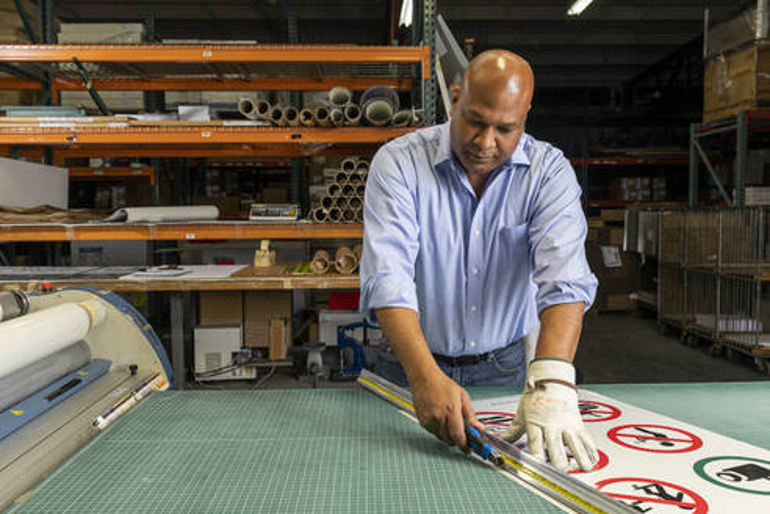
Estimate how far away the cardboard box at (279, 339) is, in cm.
424.2
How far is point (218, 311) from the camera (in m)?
4.211
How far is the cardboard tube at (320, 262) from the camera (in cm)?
375.9
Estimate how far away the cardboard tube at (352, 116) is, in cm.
360.2
